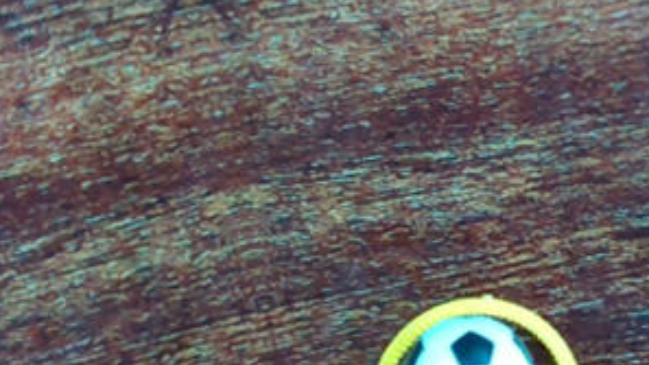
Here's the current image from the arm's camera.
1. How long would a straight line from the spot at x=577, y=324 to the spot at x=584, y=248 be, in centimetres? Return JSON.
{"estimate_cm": 2.1}
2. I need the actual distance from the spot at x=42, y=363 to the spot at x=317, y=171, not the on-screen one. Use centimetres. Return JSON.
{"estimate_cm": 9.0}
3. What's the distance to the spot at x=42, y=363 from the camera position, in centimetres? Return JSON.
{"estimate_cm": 27.4}
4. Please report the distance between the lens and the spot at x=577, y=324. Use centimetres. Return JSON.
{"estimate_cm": 26.5}
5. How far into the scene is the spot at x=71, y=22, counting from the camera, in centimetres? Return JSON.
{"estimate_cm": 27.8}
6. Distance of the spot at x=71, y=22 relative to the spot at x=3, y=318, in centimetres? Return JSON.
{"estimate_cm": 8.0}
